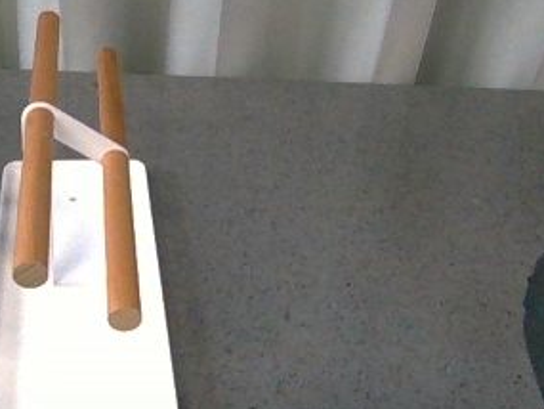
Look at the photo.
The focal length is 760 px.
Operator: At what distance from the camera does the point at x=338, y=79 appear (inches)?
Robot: Looks like 30.7 inches.
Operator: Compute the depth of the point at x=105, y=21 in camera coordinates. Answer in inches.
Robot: Approximately 27.1 inches.
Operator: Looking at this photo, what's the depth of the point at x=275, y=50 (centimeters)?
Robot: I'd say 75.5 centimeters.
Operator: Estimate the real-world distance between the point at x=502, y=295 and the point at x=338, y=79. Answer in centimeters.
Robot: Just about 31.0 centimeters.
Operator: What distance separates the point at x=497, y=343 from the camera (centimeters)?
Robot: Depth: 50.9 centimeters.
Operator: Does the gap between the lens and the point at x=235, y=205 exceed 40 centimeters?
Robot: yes
